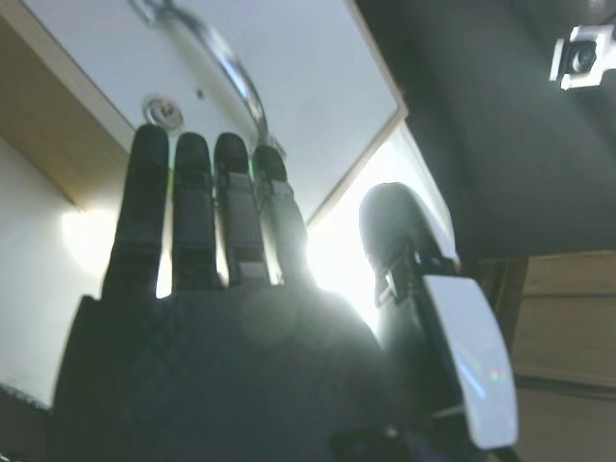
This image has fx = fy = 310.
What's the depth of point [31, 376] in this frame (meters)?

0.267

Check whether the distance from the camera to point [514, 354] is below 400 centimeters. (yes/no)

yes

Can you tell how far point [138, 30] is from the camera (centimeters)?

17.9

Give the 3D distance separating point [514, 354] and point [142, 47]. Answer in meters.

2.475

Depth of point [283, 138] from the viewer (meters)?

0.247

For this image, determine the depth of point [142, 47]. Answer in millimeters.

180

